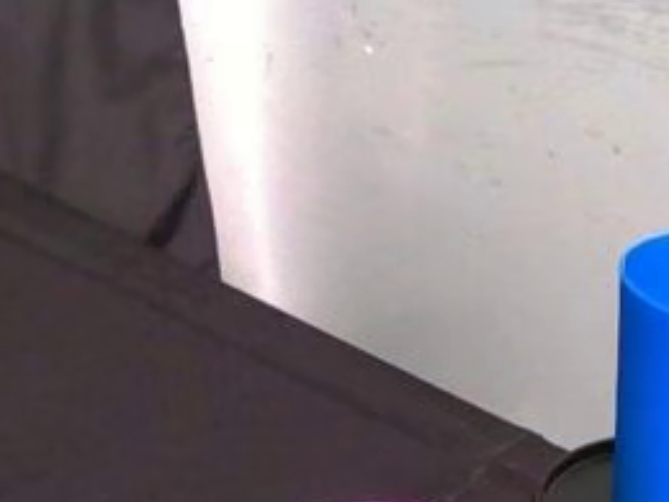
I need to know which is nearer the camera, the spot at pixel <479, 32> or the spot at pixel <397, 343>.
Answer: spot at pixel <479, 32>
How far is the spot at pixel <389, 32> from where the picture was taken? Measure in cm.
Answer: 86.8
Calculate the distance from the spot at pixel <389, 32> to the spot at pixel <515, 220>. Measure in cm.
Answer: 18.9
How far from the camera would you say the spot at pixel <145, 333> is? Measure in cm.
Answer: 59.4
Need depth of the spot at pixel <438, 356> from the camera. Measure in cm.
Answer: 94.8
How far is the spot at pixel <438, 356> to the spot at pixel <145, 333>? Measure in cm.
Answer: 41.4
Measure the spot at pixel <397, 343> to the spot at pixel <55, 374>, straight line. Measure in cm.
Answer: 48.7
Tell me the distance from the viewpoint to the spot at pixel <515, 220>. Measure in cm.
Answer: 82.7
